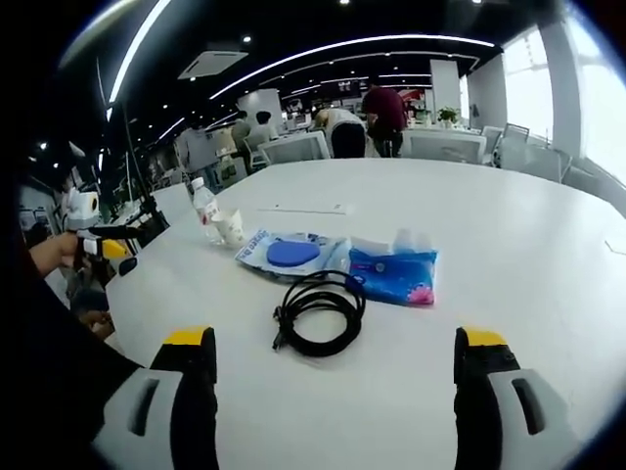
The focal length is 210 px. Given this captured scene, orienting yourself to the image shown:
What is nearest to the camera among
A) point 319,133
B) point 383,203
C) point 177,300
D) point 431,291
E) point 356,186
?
point 431,291

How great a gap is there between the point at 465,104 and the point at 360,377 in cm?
581.5

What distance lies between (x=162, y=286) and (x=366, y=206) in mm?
572

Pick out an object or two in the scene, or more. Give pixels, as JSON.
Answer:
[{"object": "tabletop", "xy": [509, 235]}, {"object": "coiled black cable", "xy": [318, 311]}]

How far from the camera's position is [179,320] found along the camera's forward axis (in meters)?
0.291

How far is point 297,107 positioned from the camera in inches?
166.10

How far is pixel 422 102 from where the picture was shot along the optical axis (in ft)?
13.385

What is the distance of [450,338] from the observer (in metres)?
0.211

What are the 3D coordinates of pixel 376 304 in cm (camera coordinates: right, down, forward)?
(6.7, 9.3, 28.4)

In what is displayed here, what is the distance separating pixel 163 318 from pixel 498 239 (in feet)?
2.347

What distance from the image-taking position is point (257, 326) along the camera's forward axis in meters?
0.278

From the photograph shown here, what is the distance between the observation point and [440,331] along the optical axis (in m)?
0.224

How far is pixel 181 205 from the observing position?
6.320 feet

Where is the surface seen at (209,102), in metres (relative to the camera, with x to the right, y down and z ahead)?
(-3.258, -3.726, 4.025)

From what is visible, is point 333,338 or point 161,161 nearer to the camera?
point 333,338

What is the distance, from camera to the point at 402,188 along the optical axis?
0.615 metres

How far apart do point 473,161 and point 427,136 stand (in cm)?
28.3

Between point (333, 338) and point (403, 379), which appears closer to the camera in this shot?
point (403, 379)
